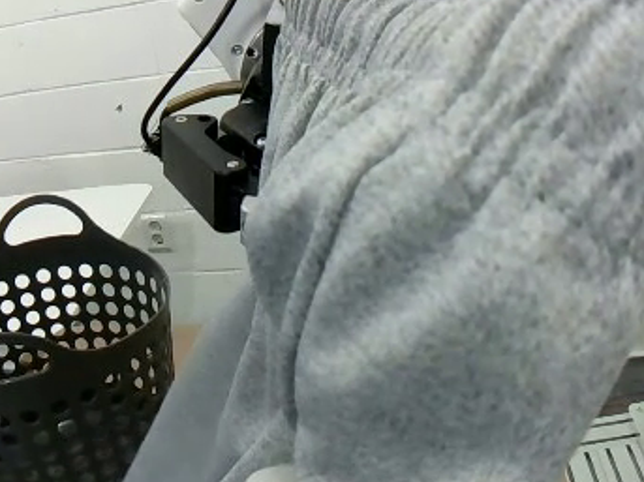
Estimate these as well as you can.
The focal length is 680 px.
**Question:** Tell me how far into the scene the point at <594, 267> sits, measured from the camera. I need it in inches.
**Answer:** Looks like 2.8 inches.

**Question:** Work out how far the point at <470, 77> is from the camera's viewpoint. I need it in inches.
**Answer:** That's 3.2 inches.

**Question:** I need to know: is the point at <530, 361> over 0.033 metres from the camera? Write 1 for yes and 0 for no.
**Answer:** 1

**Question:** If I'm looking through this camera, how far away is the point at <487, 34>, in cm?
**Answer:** The depth is 7.9 centimetres.

